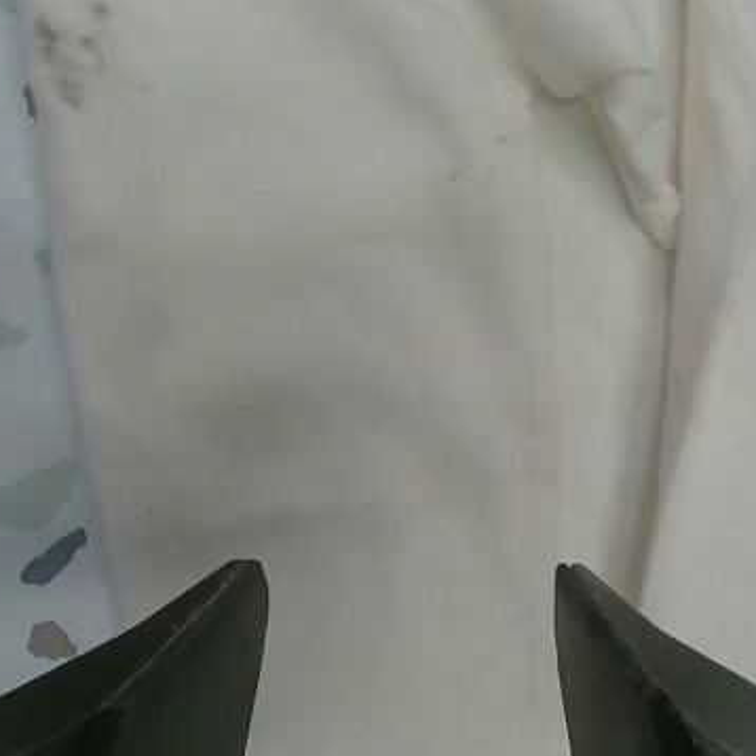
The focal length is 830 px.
fingertips to the cloth at pixel (366, 176), forward component along the gripper's axis only? Round it.
~9 centimetres
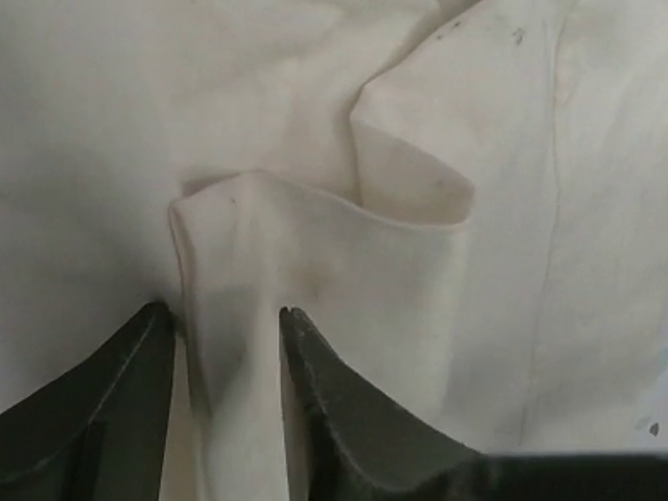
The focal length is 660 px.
fingertips to the cloth at pixel (210, 41), forward component along the gripper's axis only? Round it.
~4 centimetres
